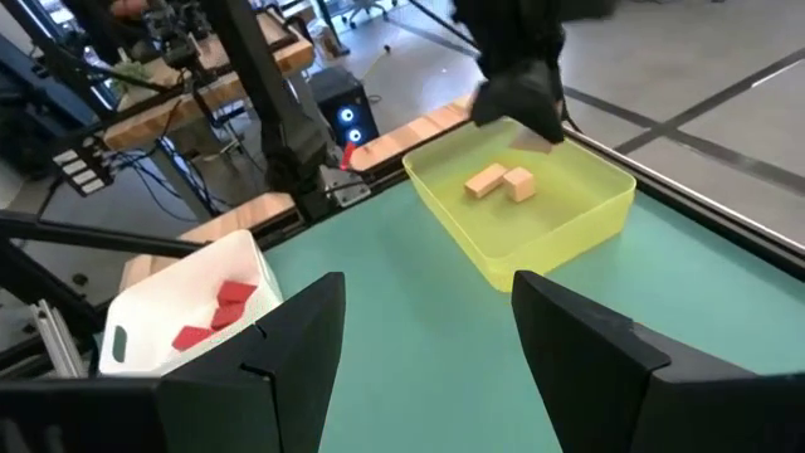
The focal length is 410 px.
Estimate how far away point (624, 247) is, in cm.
44.9
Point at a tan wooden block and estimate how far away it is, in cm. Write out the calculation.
Location: (487, 180)
Edge pixels: (468, 193), (504, 167)
Span in the image = √((504 − 468)² + (193 − 167)²) = 44 px
True span ≈ 6.4 cm
Distance from the camera = focal length × true span ÷ span in the image = 410 × 6.4 ÷ 44 = 59.6 cm
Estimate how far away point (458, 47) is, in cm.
334.6
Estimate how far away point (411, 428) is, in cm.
37.5
